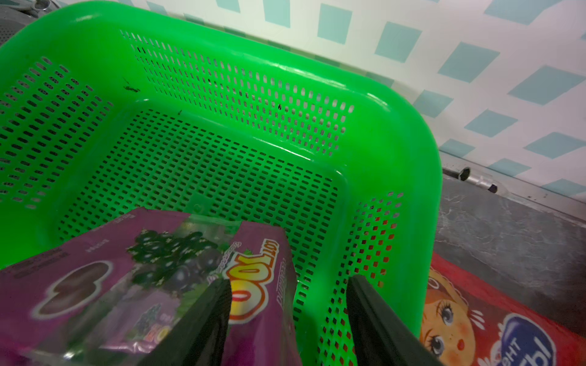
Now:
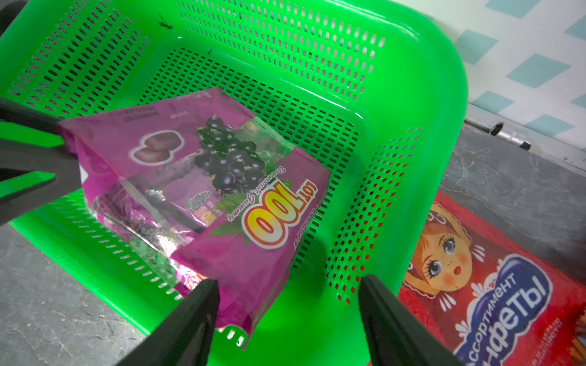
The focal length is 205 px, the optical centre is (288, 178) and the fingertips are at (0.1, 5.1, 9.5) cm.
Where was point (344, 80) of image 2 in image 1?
[318, 139]
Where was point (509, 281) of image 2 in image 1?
[513, 348]
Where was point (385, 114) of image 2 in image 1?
[361, 170]
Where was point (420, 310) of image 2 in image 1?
out of view
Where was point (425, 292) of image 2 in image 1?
out of view
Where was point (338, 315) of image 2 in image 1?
out of view
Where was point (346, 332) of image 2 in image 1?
out of view
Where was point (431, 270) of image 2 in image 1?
[434, 348]
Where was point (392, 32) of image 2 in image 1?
[360, 101]
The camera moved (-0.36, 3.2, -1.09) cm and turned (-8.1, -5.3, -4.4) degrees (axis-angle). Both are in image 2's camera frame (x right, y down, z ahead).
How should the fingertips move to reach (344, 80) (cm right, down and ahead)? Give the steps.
Same point in image 1: (318, 139)
Lens distortion: small, but non-square pixels can throw off triangulation
Depth by eye ≈ 22.5 cm
Right of the camera ≈ 6.1 cm
Down from the camera ≈ -10.0 cm
From the fingertips = (right, down, depth) - fingertips = (6.1, -10.0, 22.5) - (0.1, 5.1, 9.5) = (6.0, -15.1, 13.0) cm
Between the fingers? no
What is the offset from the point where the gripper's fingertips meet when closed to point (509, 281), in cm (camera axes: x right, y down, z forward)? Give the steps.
Same point in image 1: (513, 348)
Lens distortion: small
With the camera's turn undone = (513, 348) rotated by (8.1, 5.3, 4.4) degrees = (517, 335)
Shift in y = 335 - 281 = 54 px
Pixels from centre = 335 - 178 = 157 px
Depth = (focal length * move down - pixels from centre * move ahead) / shift = (205 * 3.2 - 157 * (-1.09)) / 54 = (656 - (-171.13)) / 54 = 827.13 / 54 = 15.3 cm
Right of the camera ≈ 16.5 cm
Down from the camera ≈ 7.3 cm
From the fingertips = (right, down, depth) - fingertips = (16.5, 7.3, 15.3) - (0.1, 5.1, 9.5) = (16.4, 2.2, 5.8) cm
Between the fingers? no
